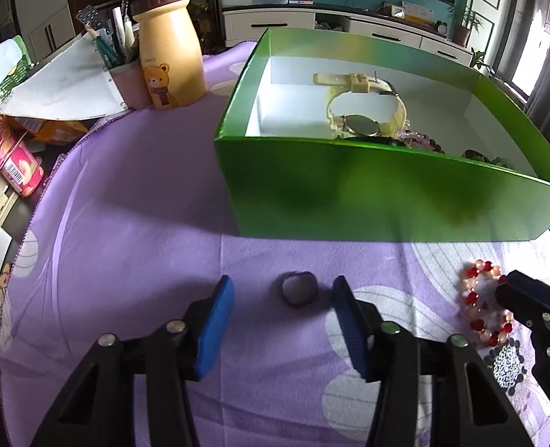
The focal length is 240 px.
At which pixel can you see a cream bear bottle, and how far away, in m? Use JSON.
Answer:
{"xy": [172, 55], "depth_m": 0.188}

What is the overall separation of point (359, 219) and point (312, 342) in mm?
68

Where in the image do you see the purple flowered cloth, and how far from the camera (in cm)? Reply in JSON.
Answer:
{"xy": [144, 214], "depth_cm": 15.5}

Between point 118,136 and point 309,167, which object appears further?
point 118,136

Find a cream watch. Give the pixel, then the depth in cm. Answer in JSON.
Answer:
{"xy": [365, 107], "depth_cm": 22.6}

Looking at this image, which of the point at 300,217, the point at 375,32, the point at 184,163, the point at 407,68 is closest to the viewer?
the point at 300,217

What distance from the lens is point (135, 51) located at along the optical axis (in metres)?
0.188

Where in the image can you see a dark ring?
(297, 293)

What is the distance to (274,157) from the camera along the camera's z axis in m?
0.090

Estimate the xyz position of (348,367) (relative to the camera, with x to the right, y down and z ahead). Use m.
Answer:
(0.037, 0.073, 0.103)

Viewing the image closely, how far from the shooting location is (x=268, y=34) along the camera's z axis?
19.2 centimetres

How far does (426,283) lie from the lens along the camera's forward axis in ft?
0.411

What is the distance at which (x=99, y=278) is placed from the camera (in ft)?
0.419

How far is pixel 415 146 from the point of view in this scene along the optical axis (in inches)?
7.39

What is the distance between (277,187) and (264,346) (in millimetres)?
78

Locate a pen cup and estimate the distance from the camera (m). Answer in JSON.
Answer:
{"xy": [124, 83], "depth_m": 0.208}

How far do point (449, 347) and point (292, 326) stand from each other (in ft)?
0.253

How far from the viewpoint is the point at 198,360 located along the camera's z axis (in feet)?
0.213

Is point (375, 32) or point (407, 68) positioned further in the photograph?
point (375, 32)

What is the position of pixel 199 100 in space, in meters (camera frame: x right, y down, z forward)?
(-0.087, -0.140, 0.243)

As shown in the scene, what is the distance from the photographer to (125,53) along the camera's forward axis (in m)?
0.203

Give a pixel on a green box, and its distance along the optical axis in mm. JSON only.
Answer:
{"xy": [361, 190], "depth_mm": 102}

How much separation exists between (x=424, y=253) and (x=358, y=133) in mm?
103
